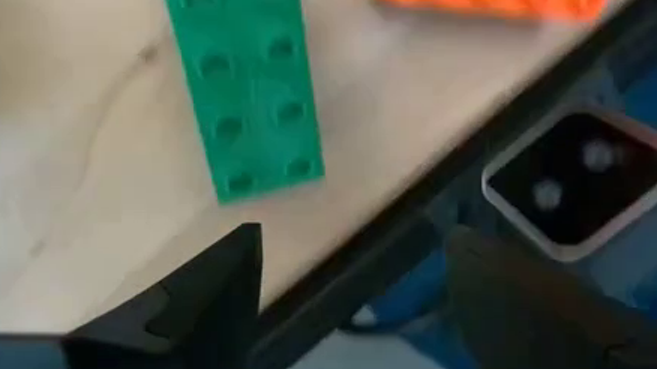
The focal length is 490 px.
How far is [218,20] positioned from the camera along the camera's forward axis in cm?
11.3

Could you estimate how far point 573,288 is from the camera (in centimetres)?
7.8

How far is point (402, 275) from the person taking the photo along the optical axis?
187mm

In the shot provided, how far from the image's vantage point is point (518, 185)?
15.6 centimetres

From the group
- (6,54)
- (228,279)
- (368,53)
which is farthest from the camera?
(368,53)

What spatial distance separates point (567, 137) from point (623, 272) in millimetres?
43

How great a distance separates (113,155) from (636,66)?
0.18 metres

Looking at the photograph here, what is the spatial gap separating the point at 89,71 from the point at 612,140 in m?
0.15

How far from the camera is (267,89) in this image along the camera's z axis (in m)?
0.12

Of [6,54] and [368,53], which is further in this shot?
[368,53]

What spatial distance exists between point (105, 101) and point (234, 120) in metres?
0.04

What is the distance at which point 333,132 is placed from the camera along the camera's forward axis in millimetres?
157

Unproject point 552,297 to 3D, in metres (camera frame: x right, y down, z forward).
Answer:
(0.032, 0.016, 0.073)

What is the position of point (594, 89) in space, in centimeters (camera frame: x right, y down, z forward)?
(9.2, -3.3, 17.4)

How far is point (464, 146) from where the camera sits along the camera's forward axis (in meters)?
0.17

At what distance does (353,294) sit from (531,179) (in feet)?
0.25

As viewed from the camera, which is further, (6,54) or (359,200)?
(359,200)

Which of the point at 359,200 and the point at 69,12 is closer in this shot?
the point at 69,12

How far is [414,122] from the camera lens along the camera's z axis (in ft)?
0.54

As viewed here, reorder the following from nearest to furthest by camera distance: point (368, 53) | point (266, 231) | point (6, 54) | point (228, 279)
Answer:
point (228, 279), point (6, 54), point (368, 53), point (266, 231)

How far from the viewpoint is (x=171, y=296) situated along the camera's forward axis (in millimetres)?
69

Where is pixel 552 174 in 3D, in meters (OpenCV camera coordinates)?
(0.068, -0.003, 0.152)

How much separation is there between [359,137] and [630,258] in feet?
0.27
